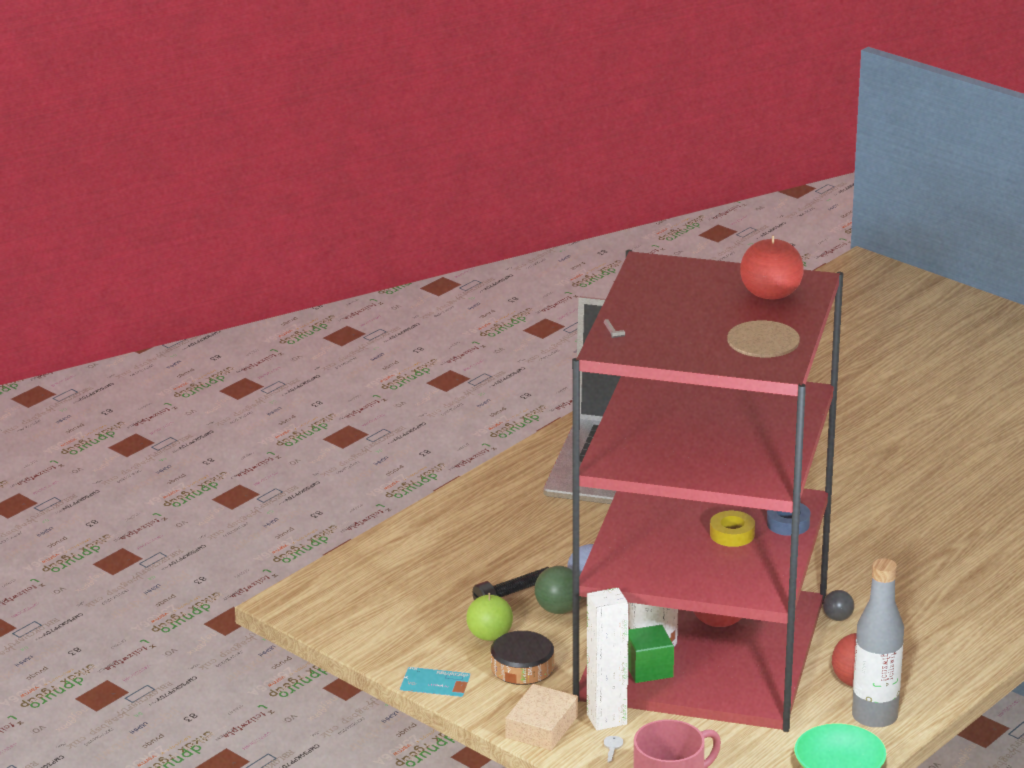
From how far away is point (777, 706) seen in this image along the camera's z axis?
364.4cm

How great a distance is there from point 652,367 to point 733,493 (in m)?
0.196

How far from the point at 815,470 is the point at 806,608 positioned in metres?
0.395

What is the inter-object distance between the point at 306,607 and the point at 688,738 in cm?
64.4

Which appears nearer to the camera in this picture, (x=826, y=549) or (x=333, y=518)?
(x=826, y=549)

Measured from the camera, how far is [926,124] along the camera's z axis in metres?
4.639

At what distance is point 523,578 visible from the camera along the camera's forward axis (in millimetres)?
3894

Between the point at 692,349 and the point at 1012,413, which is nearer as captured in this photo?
the point at 692,349

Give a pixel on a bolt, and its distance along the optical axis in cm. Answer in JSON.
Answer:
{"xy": [506, 585], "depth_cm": 388.0}

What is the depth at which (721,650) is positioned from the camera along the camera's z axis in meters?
3.756

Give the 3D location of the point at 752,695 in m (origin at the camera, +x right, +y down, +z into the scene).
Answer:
(0.314, 0.407, 3.666)

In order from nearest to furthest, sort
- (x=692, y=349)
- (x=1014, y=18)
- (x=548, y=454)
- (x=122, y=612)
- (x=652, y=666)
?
1. (x=692, y=349)
2. (x=652, y=666)
3. (x=548, y=454)
4. (x=122, y=612)
5. (x=1014, y=18)

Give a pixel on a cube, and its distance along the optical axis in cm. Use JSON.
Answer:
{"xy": [650, 654], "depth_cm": 367.4}

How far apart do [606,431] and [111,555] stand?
2.029 metres

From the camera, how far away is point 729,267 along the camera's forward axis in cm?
364.8

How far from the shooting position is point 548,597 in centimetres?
382.7

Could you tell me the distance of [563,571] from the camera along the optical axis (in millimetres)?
3836

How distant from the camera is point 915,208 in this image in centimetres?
472.2

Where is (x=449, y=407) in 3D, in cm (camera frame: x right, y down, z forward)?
(-13.2, 4.9, 590.0)
